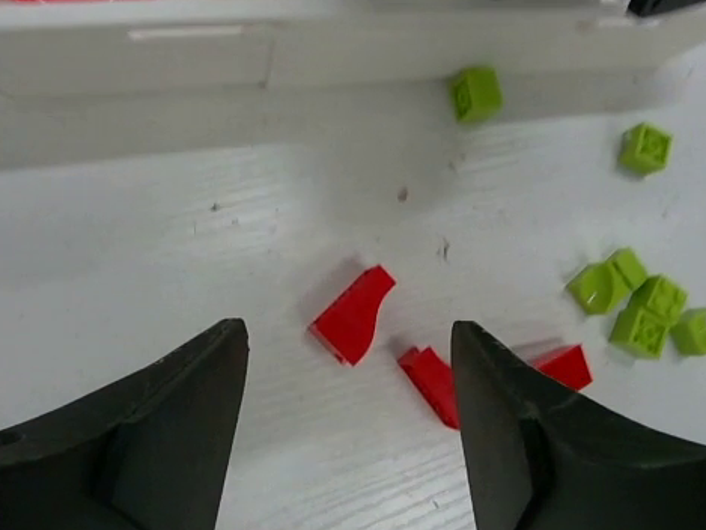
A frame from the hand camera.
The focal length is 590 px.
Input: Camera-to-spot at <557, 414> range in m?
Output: 0.084
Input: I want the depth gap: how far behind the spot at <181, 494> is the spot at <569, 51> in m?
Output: 0.126
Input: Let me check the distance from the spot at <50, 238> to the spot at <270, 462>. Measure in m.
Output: 0.104
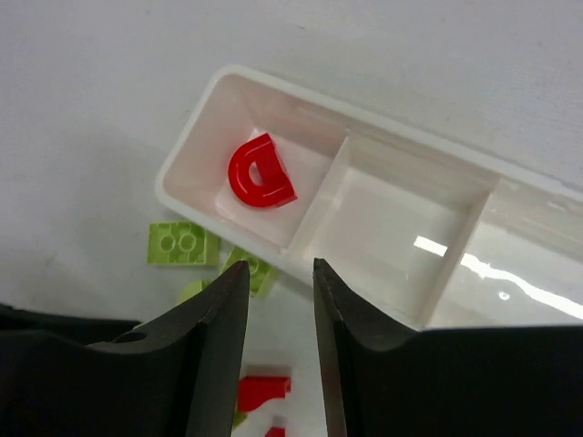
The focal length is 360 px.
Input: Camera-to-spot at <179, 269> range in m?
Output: 0.274
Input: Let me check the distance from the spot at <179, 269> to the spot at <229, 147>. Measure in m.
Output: 0.100
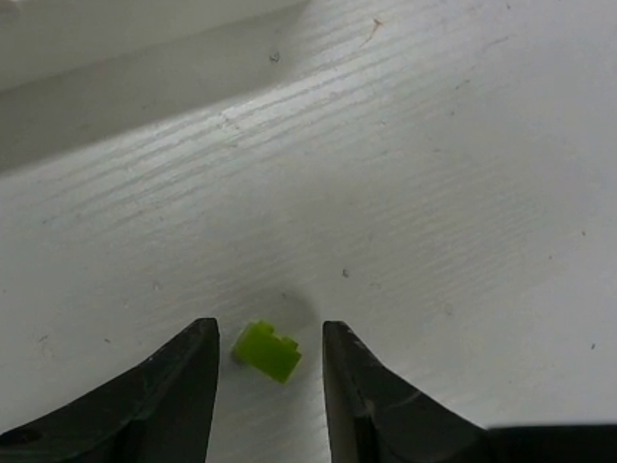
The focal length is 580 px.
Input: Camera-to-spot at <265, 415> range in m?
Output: 0.154
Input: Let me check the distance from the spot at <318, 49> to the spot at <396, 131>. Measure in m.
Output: 0.032
